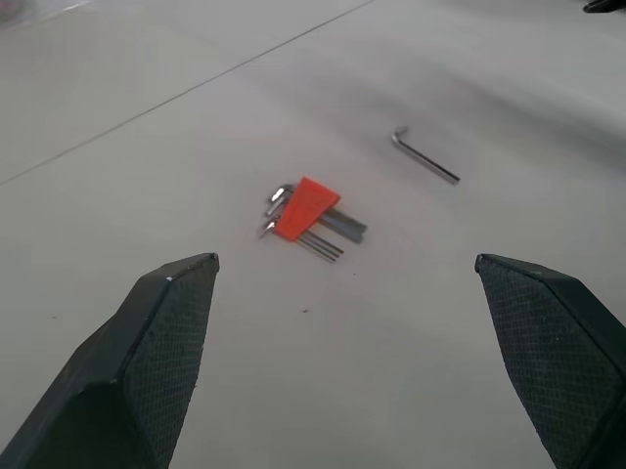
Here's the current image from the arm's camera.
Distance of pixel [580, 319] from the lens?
2.6 inches
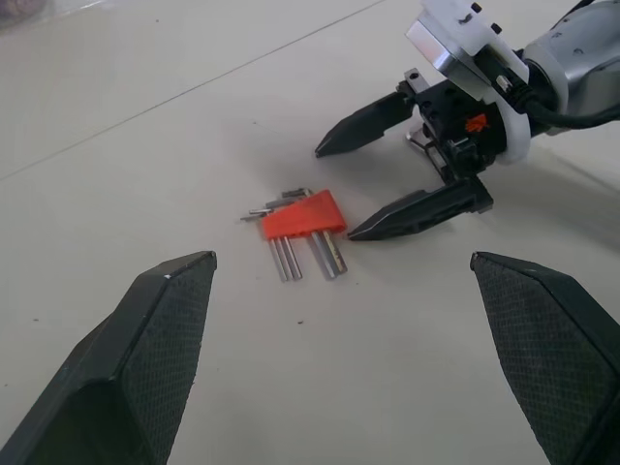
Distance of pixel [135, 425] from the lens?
2.4 inches
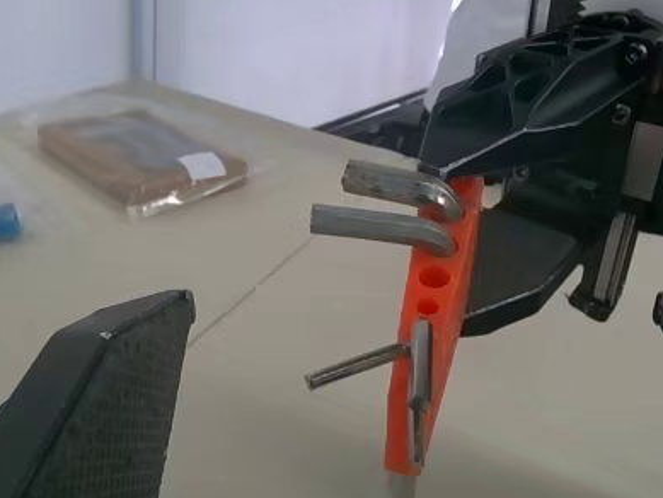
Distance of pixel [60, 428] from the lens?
2.5 inches
